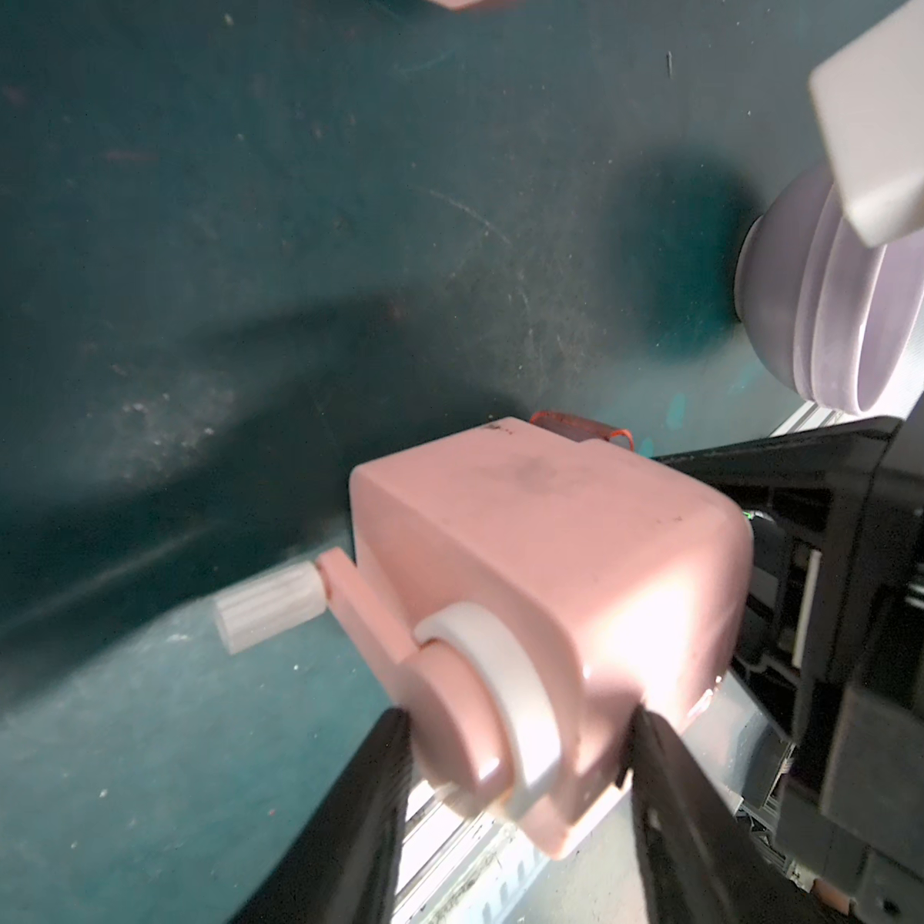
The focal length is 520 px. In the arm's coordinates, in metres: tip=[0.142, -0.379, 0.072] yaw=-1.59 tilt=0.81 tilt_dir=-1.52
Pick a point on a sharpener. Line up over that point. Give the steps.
Sharpener: pixel (541, 575)
Spot straight below the gripper: (521, 744)
Error right in the picture ≈ 0.005 m
Error up in the picture ≈ 0.032 m
Picture right, in the arm's axes = (cos(yaw), sin(yaw)) = (cos(-1.59), sin(-1.59)) = (-0.019, -1.000)
Picture up, in the arm's axes = (-sin(yaw), cos(yaw)) = (1.000, -0.019)
Move = error right · picture right + error up · picture up = 0.005 · (-0.019, -1.000) + 0.032 · (1.000, -0.019) = (0.032, -0.006) m
Target = tip + move = (0.142, -0.379) + (0.032, -0.006) = (0.174, -0.385) m
Distance to move = √(0.032² + (-0.006)²) = 0.033 m
Lined up before the move (within 0.02 m)? 0.033 ≥ 0.02, so no
